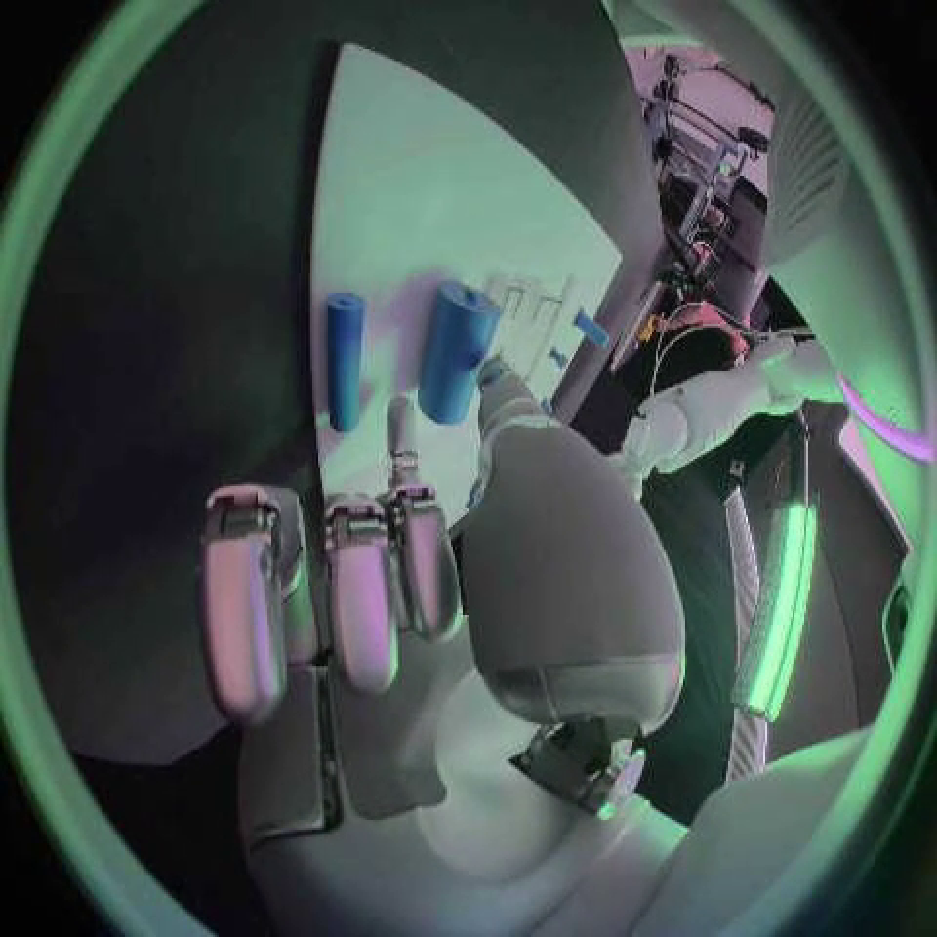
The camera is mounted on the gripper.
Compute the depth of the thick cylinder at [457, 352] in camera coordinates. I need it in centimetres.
12.5 cm
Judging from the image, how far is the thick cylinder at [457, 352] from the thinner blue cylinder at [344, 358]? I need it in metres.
0.054 m
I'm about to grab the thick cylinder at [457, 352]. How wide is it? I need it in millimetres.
31 mm
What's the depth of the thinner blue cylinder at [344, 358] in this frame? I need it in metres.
0.099 m
